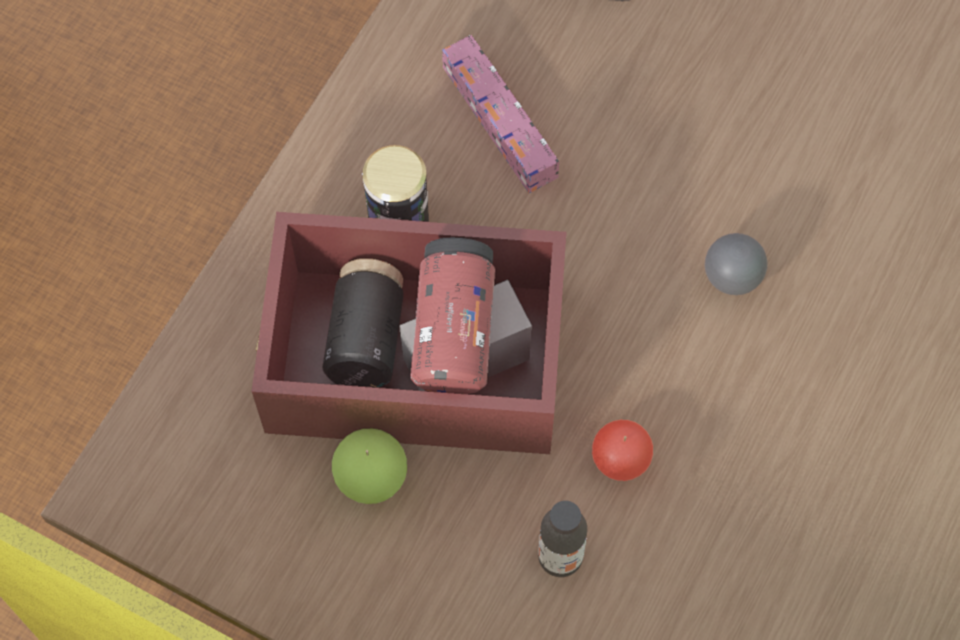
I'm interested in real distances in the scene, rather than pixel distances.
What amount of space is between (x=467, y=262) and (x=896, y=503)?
20.09 inches

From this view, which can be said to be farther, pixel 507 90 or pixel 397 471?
pixel 507 90

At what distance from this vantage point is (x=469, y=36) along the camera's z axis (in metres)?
2.12

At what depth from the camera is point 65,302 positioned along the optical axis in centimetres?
303.0

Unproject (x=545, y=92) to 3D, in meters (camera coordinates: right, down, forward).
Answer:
(0.074, -0.258, 2.132)

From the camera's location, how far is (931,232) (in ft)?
6.76

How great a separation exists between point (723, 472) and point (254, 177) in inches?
54.56

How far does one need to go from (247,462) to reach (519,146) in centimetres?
45.5

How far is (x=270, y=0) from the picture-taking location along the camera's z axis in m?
3.26

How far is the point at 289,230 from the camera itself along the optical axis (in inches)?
76.63

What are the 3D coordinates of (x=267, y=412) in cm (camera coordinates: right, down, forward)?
(-21.6, 9.4, 190.9)

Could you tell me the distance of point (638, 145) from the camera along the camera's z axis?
2.10 m

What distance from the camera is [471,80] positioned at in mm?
2093

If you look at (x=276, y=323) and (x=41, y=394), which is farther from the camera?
(x=41, y=394)

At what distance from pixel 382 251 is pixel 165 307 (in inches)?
44.36

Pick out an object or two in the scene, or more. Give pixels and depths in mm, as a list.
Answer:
- can (396, 185): 1948 mm
- jar (364, 324): 1926 mm

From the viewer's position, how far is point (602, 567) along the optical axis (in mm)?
1908
